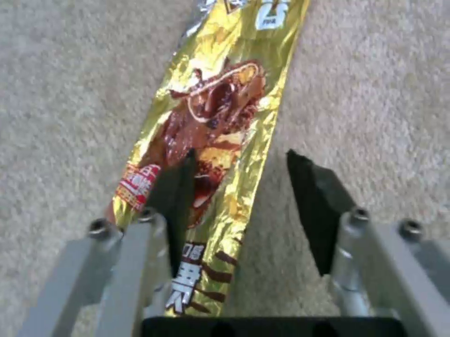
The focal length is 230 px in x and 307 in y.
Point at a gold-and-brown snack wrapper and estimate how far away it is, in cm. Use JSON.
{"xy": [216, 104], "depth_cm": 12.7}
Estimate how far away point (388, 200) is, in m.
0.13
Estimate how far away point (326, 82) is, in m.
0.15
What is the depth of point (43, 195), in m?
0.12
